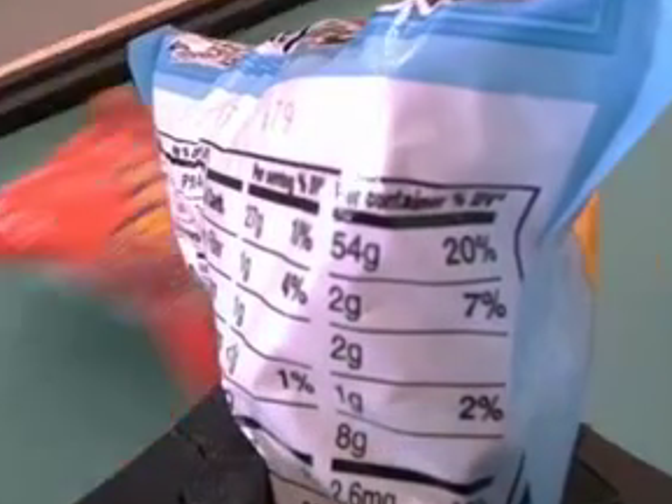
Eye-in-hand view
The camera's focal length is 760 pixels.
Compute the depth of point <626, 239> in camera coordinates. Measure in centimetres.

Approximately 37.8 centimetres

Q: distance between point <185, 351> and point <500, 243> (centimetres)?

Approximately 19.9 centimetres

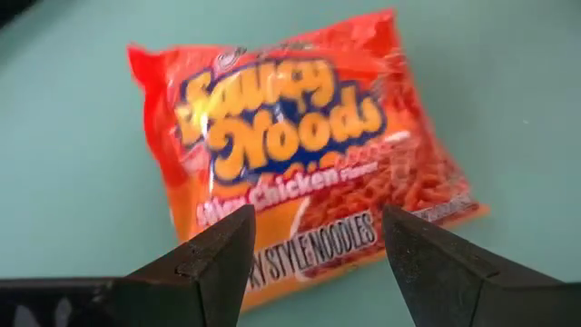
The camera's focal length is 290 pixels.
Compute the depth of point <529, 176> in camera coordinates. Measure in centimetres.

Approximately 16.8 centimetres

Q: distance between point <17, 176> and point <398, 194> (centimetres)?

Approximately 18.3 centimetres

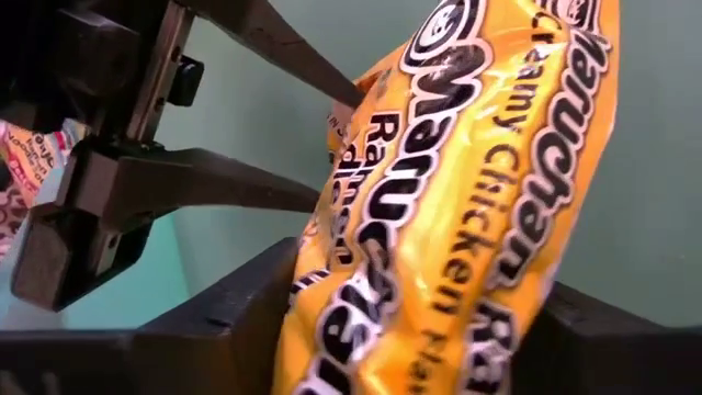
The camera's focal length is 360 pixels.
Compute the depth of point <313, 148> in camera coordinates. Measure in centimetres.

Approximately 18.2 centimetres

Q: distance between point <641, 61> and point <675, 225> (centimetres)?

Approximately 4.8 centimetres

